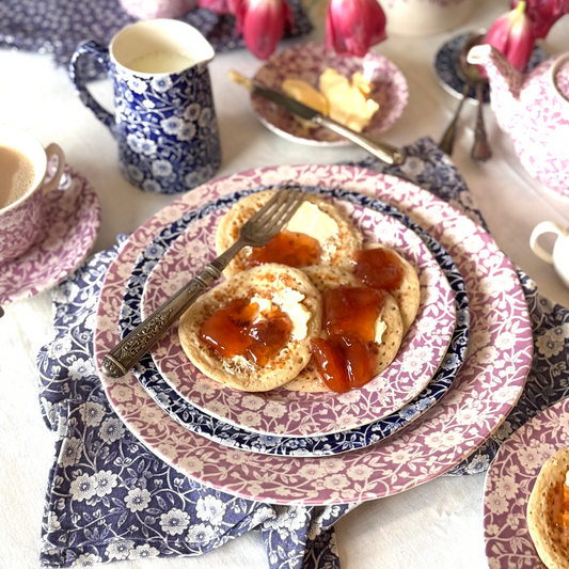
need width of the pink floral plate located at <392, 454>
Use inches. I'd estimate 9.9 in.
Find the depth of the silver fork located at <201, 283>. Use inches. Roughly 23.8 in.
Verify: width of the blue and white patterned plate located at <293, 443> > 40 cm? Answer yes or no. No
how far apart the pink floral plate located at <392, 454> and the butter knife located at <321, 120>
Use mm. Best guess: 303 mm.
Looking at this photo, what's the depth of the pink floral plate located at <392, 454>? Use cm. 55.0 cm, roughly.
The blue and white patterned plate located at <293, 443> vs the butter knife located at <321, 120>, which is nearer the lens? It's the blue and white patterned plate.
